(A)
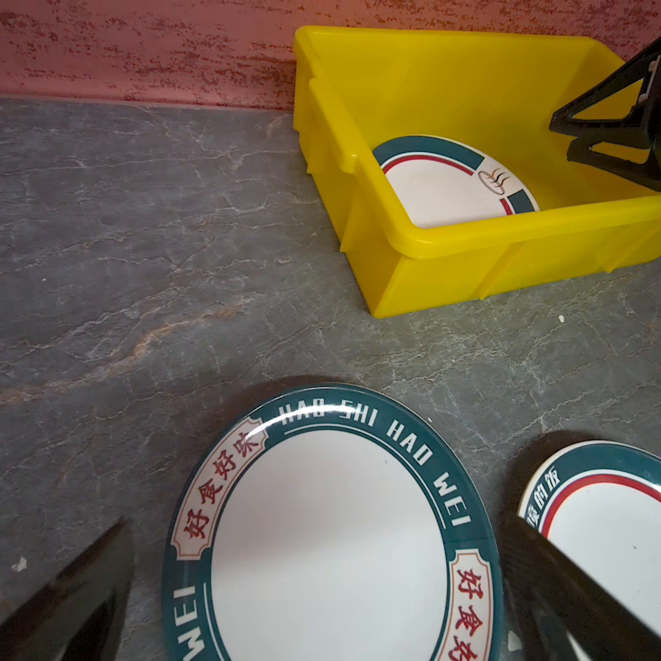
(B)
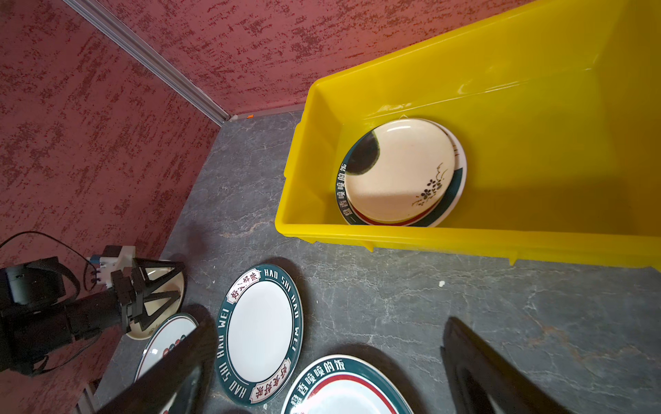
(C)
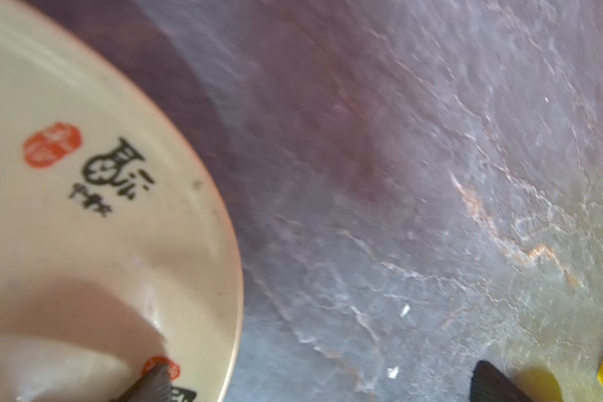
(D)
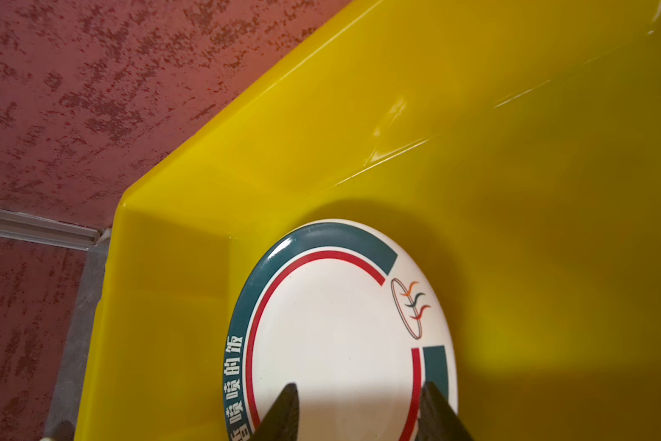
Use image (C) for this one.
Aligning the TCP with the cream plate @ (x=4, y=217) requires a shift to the left.
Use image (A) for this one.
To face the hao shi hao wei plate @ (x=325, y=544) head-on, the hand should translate 0.4 cm right and 11.1 cm down.
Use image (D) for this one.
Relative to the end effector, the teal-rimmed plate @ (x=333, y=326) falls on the left.
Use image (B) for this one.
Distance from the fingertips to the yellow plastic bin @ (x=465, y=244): 15.0 cm.
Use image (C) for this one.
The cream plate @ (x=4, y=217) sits 7.2 cm from the camera.
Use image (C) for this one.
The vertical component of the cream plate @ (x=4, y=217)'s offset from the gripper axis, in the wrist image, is 5.3 cm up.
